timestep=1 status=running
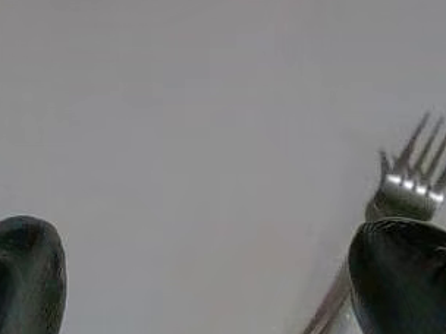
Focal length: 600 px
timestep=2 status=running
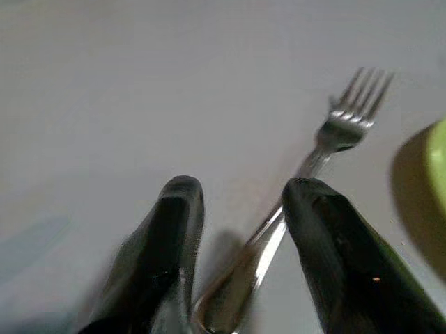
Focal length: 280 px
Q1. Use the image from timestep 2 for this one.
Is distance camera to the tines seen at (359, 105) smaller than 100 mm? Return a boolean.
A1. False

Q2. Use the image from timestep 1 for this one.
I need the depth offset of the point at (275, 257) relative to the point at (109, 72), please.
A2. Approximately -89 mm.

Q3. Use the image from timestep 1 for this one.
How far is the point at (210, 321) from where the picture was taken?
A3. 208 mm, roughly.

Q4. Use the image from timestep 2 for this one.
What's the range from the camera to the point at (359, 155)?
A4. 164 mm from the camera.

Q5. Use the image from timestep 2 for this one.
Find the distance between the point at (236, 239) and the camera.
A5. 132 mm.

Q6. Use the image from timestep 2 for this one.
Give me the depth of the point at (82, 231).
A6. It's about 138 mm away.

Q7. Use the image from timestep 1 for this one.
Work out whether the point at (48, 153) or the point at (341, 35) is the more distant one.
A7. The point at (341, 35) is more distant.

